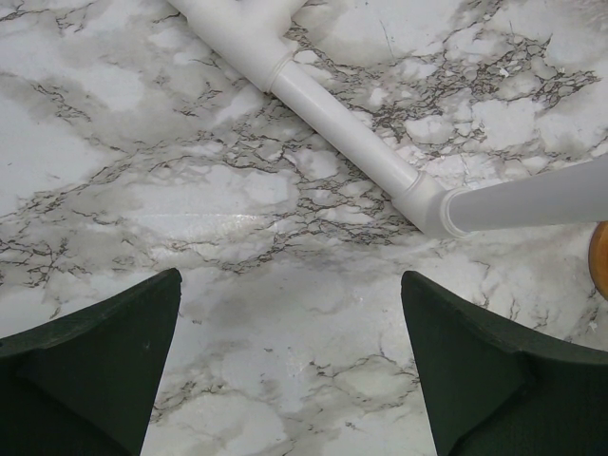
Range to the surface at <551, 73>? Round it. Write numbers in words.
thirty-one centimetres
Range to the surface at <278, 321>? Round it. Write numbers in words.
twenty-seven centimetres
Range to the surface at <378, 24>? Round it. Write numbers in words.
twenty-nine centimetres
Range to the surface at <48, 220>? Round it. Write numbers in words.
twenty-four centimetres
